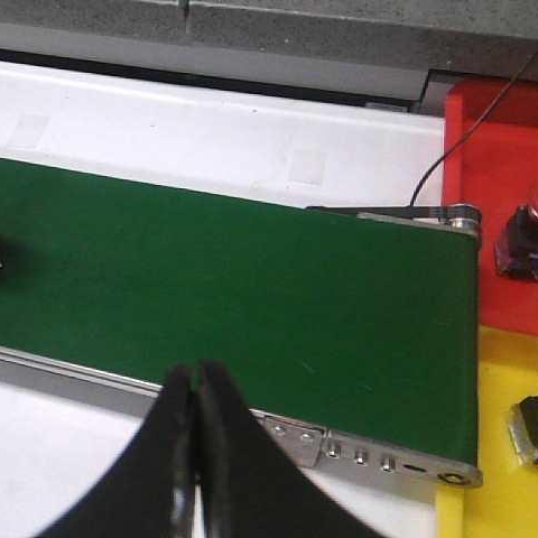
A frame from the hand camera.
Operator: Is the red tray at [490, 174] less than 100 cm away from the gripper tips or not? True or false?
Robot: true
